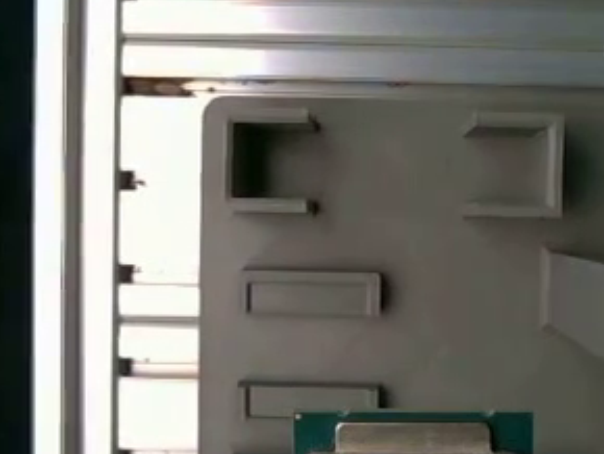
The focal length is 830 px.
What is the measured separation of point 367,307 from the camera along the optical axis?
13.00 inches

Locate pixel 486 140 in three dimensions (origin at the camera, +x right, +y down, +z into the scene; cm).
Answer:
(7.5, -3.5, 33.3)

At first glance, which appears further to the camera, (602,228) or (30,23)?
(30,23)

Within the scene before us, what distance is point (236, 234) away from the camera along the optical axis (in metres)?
0.344

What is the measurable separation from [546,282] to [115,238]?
18.2cm

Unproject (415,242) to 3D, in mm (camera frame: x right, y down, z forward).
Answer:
(47, 6, 337)

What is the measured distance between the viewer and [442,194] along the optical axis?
0.336 meters

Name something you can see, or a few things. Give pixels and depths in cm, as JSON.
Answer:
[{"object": "grey fixture tray", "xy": [413, 246], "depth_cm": 33.8}]

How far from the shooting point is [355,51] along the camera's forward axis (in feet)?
1.132

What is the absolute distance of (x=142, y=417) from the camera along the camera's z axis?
358mm

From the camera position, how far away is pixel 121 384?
14.11 inches

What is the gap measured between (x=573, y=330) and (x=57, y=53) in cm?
23.6

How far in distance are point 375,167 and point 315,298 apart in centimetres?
5.9

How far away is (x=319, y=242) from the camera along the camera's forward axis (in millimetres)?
341

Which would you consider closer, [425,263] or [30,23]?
[425,263]

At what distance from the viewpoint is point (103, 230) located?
0.357 meters

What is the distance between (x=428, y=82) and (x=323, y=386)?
5.23 inches

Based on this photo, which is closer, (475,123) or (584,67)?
(475,123)
